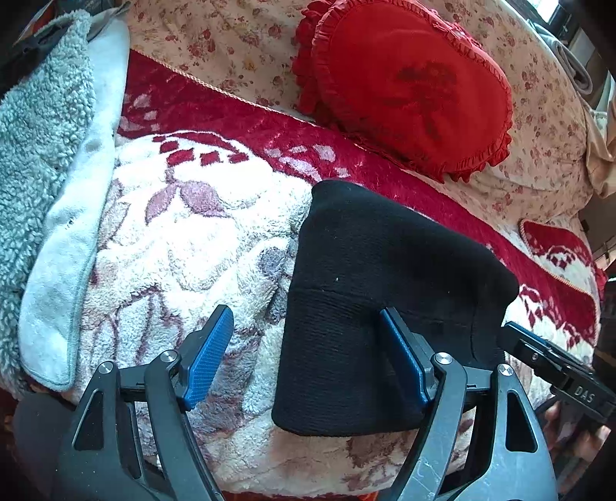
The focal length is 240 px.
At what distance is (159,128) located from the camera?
0.23 metres

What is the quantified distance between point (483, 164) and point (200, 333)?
54.6 centimetres

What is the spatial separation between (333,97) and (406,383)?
35.6cm

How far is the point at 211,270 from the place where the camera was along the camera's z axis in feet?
0.52

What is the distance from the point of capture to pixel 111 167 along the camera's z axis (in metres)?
0.17

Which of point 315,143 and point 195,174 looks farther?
point 315,143

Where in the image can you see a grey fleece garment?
[42,127]

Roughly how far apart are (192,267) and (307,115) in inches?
13.08

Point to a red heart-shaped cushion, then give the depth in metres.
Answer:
(407, 84), 0.252 metres

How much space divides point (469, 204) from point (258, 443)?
0.50 meters

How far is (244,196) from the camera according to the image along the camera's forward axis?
0.623 ft

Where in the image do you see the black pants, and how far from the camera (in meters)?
[389, 285], 0.127 meters

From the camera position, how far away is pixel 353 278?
121 millimetres

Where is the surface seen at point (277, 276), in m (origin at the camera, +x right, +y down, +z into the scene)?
(-0.019, 0.016, 0.161)

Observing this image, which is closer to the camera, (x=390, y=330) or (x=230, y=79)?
(x=390, y=330)

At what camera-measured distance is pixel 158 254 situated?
0.15 m

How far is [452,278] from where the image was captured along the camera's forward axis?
5.60 inches

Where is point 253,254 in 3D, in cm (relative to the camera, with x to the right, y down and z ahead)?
(-3.6, 0.1, 16.2)

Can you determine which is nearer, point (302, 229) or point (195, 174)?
point (302, 229)

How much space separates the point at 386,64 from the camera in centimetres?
23.7
